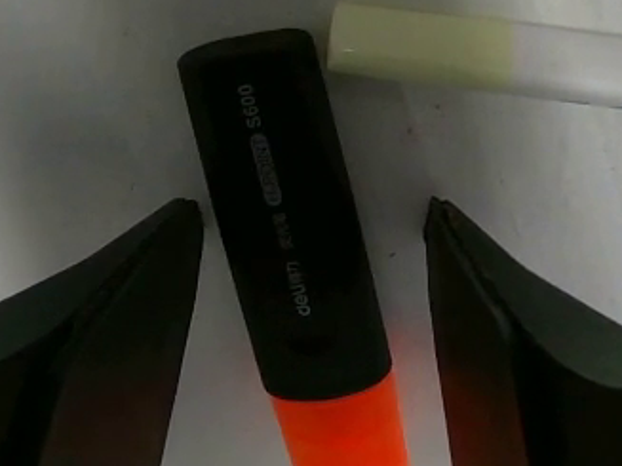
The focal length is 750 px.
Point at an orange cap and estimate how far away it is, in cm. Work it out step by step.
Position in the image: (345, 444)
Edge pixels: (290, 455), (401, 432)
Span in the image = √((401 - 290)² + (455 - 432)²) = 113 px
True span ≈ 2.5 cm
Depth = focal length · true span / span in the image = 750 · 2.5 / 113 = 16.6 cm
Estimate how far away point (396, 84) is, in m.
0.136
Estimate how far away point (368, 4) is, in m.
0.130
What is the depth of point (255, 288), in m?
0.143
